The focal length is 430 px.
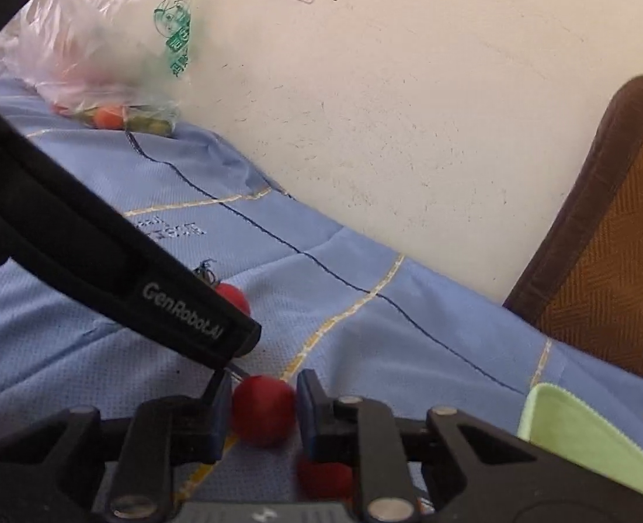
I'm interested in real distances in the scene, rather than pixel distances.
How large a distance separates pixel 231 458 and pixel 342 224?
31.8cm

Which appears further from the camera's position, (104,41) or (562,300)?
(104,41)

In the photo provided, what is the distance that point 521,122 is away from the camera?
351mm

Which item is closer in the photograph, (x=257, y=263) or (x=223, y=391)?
(x=223, y=391)

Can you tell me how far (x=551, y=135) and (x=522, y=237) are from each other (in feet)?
0.322

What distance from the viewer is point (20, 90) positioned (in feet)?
1.304

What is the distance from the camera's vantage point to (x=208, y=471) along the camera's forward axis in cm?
13.9

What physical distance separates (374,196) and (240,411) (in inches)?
12.83

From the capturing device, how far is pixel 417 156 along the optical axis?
0.399 m

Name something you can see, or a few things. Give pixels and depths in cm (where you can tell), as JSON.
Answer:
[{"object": "clear plastic bag", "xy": [108, 49]}, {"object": "small red fruit", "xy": [263, 410], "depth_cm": 12.9}]

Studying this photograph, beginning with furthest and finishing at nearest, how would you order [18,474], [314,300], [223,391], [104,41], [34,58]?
[104,41] → [34,58] → [314,300] → [223,391] → [18,474]

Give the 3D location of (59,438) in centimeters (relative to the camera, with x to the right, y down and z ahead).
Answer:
(-5.1, 3.5, 7.0)

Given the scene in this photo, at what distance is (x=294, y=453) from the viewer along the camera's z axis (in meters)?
0.159

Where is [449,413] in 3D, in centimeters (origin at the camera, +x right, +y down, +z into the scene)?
(2.9, 3.3, 9.1)

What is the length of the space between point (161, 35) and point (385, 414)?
480mm

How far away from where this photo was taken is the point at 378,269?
1.268 ft

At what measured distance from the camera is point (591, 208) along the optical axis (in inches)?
12.82

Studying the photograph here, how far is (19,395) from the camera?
0.125 meters
